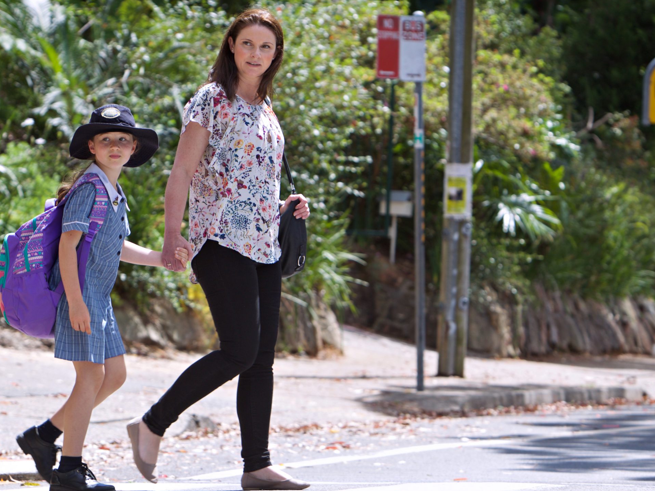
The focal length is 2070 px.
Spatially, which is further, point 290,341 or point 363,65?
point 363,65

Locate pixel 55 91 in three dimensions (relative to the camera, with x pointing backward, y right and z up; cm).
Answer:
(-2103, -277, 157)

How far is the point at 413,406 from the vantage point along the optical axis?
52.8 feet

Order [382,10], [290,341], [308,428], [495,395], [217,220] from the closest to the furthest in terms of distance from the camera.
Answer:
[217,220], [308,428], [495,395], [290,341], [382,10]

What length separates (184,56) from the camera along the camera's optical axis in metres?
22.4

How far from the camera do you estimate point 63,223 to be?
8087mm

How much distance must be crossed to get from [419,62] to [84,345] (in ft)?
30.7

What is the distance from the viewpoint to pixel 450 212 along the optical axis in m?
19.0

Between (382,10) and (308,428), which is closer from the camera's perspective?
(308,428)

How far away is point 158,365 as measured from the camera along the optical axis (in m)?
17.9

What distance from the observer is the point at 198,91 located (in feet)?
27.6

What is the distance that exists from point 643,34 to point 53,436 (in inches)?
1234

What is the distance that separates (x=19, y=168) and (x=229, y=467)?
955 cm

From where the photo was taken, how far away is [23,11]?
22924mm

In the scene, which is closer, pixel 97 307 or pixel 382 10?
pixel 97 307

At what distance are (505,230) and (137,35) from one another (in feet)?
19.3

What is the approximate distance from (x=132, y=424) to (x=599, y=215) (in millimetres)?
22041

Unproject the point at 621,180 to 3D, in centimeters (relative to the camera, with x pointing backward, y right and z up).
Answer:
(-3356, 476, 105)

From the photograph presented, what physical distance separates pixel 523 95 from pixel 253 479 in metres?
19.7

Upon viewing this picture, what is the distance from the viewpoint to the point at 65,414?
8409 mm

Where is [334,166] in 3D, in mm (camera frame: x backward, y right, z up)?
(-23543, 74, 904)

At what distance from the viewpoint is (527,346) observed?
90.6 ft

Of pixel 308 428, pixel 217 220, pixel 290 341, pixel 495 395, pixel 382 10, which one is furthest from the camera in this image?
pixel 382 10
